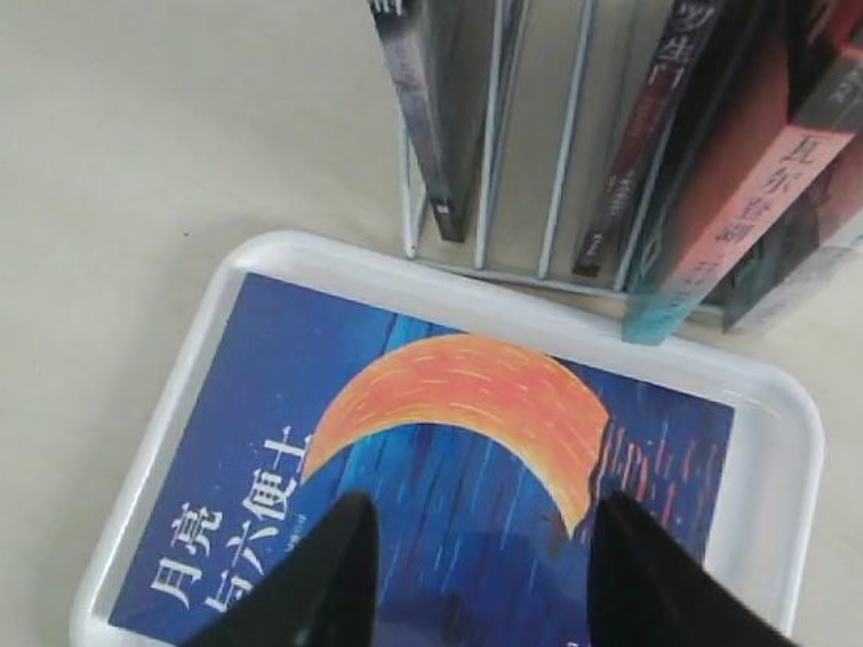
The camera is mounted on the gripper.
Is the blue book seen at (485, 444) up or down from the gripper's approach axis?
Down

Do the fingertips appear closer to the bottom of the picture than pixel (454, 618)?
No

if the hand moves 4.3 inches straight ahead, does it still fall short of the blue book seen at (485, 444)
Yes

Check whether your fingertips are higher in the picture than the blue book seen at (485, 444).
No

